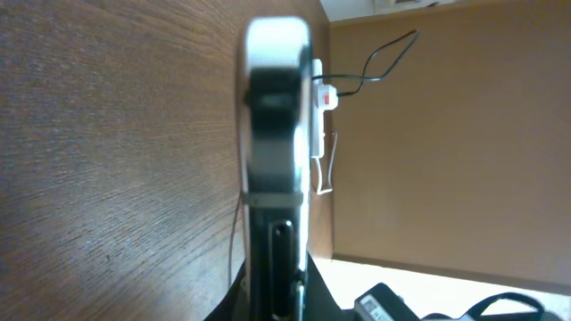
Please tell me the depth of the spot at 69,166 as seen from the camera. 13.1 cm
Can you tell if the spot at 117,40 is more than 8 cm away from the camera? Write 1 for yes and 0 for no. 1
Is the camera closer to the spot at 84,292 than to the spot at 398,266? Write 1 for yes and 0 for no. 1
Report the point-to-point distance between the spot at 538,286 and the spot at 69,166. 114.1 cm
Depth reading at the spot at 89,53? 14.1 cm
